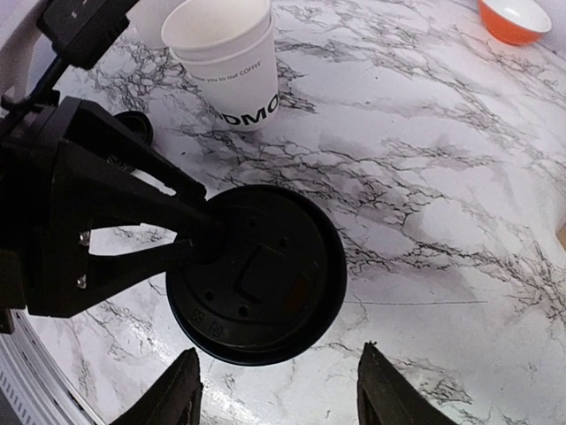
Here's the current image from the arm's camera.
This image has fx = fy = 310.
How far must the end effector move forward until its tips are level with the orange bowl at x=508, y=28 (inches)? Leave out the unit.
10.9

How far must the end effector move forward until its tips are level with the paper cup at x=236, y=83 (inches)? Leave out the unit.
7.4

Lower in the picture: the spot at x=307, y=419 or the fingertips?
the spot at x=307, y=419

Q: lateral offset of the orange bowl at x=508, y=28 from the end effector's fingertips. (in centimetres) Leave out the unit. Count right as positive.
+30.0

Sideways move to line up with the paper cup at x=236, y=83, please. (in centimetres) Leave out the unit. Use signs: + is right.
-3.1

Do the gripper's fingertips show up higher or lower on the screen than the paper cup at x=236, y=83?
lower

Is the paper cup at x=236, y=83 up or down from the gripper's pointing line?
up

